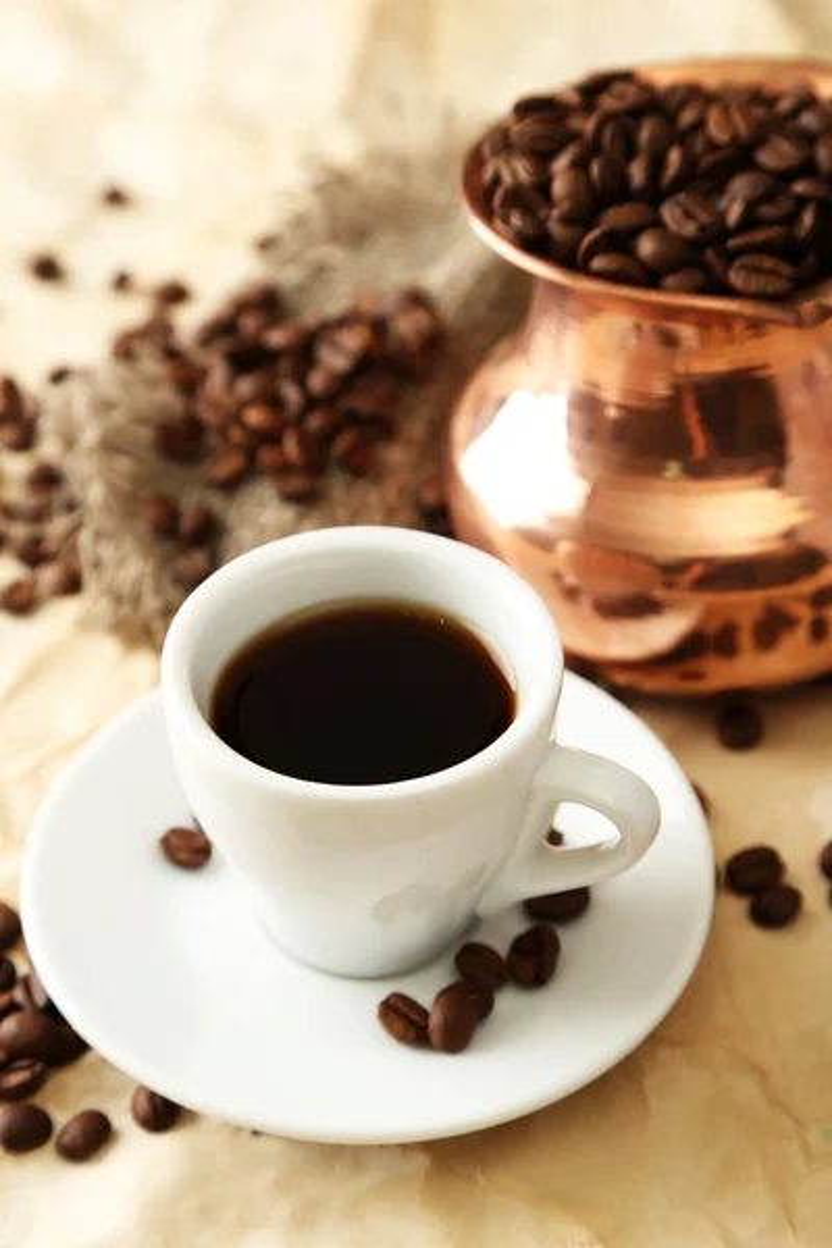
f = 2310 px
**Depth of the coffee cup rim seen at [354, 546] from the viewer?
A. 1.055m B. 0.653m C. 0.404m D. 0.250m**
C. 0.404m

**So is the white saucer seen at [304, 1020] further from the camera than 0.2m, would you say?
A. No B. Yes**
B. Yes

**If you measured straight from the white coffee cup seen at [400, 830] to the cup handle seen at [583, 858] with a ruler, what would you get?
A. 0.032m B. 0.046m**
B. 0.046m

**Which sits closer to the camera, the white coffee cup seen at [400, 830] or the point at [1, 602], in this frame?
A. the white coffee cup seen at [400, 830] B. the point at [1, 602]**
A. the white coffee cup seen at [400, 830]

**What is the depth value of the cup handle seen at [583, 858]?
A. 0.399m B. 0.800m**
A. 0.399m

